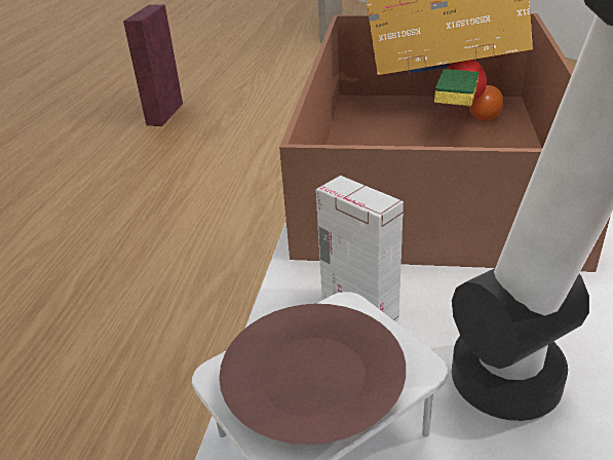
<question>Which is nearer to us in this shot, the plate seen at (312, 374) or the box seen at (446, 14)?</question>
<answer>plate</answer>
<question>distance camera the sponge seen at (456, 87)
[m] Leave out the unit.</question>
<answer>0.99</answer>
<question>Checking: how far is the surface at (337, 403) from my camera right now? [m] Leave out the unit.</question>
<answer>0.51</answer>
<question>depth from camera for the surface at (97, 199)
[m] Leave out the unit.</question>
<answer>2.31</answer>
<question>Say whether the surface at (592, 313) sits closer to the lens than the surface at (239, 145) does.</question>
<answer>yes</answer>
